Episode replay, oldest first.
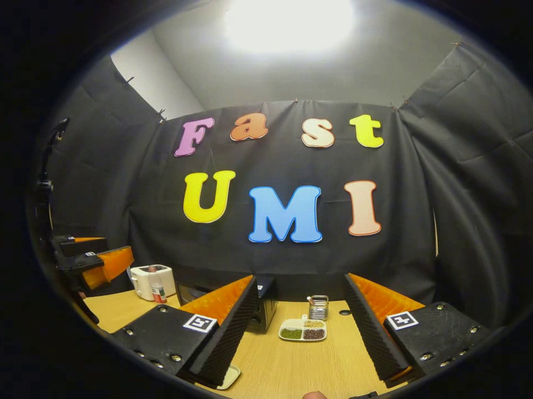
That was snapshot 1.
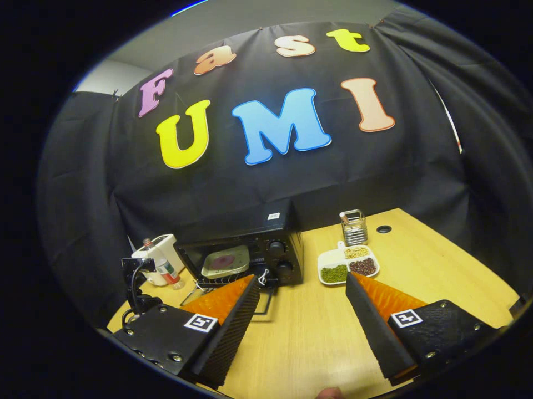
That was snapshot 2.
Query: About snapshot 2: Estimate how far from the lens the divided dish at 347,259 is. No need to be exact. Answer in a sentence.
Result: From the lens, the divided dish at 347,259 is about 0.42 m away.
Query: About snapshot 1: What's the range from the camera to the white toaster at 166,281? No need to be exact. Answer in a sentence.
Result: Measured from the camera, the white toaster at 166,281 is 0.70 m away.
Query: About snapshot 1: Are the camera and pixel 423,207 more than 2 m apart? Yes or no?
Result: No.
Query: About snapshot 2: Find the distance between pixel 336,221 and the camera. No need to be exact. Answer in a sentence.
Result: Pixel 336,221 appears at a camera distance of 0.69 m.
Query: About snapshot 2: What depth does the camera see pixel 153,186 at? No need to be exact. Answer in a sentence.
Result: The camera depth at pixel 153,186 is 0.79 m.
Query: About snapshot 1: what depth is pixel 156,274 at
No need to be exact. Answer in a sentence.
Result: Relative to the camera, pixel 156,274 sits at a depth of 0.58 m.
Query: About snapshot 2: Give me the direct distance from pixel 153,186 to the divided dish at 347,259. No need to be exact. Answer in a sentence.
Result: The distance of pixel 153,186 from the divided dish at 347,259 is about 0.93 m.
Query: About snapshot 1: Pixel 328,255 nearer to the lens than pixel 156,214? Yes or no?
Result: Yes.
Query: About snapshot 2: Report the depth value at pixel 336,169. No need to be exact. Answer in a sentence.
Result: The estimated depth of pixel 336,169 from the camera is 0.64 m.
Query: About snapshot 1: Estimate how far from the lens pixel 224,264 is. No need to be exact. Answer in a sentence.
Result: Measured from the camera, pixel 224,264 is 0.84 m away.
